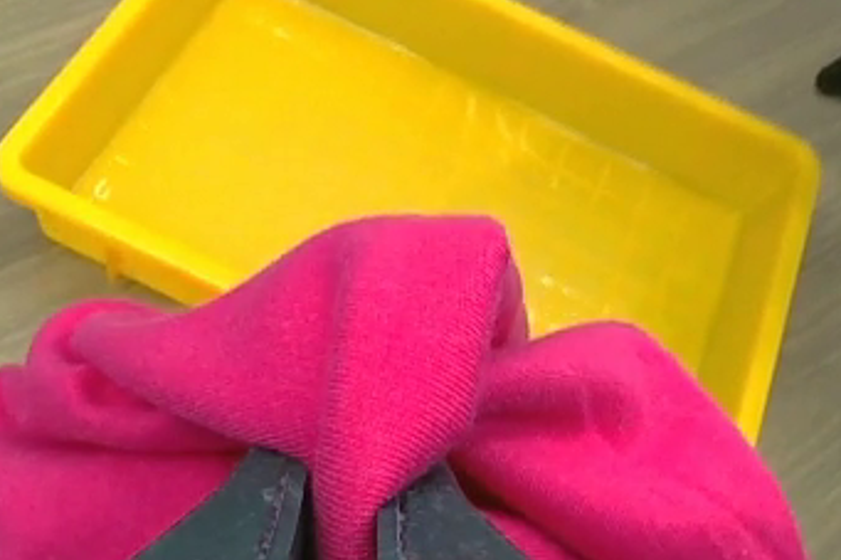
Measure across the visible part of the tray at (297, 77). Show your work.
True span ≈ 37.2 cm
Edges: (97, 32), (775, 359)
Span in pixels = sqrt((775 - 97)^2 + (359 - 32)^2) = 753 px
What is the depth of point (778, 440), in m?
0.525
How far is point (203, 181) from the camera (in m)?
0.518
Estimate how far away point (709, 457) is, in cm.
12.8
